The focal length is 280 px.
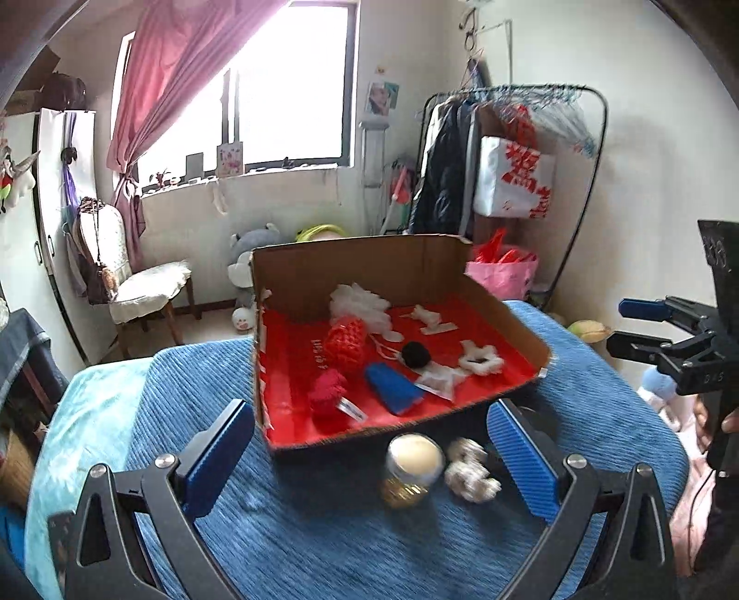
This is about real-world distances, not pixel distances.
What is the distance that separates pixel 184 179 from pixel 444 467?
2.06 meters

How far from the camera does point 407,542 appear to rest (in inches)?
7.61

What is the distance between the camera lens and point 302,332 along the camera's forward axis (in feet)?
1.47

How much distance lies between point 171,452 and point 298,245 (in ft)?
1.09

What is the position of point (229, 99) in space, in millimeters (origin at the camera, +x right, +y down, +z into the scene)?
(-918, -1436, 1252)

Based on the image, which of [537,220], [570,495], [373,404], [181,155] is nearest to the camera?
[570,495]

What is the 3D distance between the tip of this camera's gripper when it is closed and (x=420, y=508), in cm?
17.6

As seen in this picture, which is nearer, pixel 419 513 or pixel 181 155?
pixel 419 513

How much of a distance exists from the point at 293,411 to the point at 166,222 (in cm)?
186.1

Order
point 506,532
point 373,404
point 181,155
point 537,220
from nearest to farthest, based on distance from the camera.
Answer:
point 506,532, point 373,404, point 537,220, point 181,155

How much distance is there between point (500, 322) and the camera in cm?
41.2

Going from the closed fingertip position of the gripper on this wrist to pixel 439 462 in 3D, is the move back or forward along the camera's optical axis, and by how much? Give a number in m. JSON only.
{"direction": "forward", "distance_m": 0.063}

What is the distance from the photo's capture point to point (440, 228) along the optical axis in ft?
3.65

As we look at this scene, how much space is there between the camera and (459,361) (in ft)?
1.28

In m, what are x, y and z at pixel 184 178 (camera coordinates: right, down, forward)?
(-1.242, -0.950, 1.419)

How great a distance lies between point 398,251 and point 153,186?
6.331ft

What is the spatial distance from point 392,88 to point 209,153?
4.177 ft

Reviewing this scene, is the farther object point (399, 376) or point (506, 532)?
point (399, 376)

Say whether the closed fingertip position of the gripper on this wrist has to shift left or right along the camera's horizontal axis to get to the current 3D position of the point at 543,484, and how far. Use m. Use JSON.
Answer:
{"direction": "right", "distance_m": 0.051}

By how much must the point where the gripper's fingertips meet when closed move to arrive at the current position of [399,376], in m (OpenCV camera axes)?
(0.037, 0.035, 0.217)

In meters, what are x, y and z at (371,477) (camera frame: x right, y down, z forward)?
(0.001, 0.155, 0.251)

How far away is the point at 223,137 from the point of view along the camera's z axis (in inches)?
54.32

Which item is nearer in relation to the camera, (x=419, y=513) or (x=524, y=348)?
(x=419, y=513)

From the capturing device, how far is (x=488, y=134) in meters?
0.87

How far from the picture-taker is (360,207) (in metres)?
1.78

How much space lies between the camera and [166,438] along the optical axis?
252 millimetres

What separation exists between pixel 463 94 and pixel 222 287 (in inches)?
74.70
